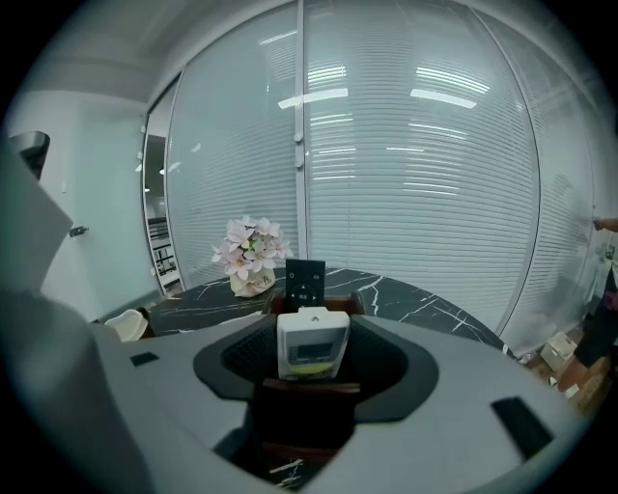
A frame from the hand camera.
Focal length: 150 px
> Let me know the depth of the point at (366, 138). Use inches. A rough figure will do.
Close to 16 inches.
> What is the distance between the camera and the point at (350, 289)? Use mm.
Estimated at 381 millimetres.
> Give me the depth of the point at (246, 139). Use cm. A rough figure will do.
It's roughly 53 centimetres from the lens.
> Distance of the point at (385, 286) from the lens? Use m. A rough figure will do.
It's roughly 0.38 metres from the lens.
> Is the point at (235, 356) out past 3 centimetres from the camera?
Yes
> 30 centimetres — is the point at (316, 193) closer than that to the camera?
No
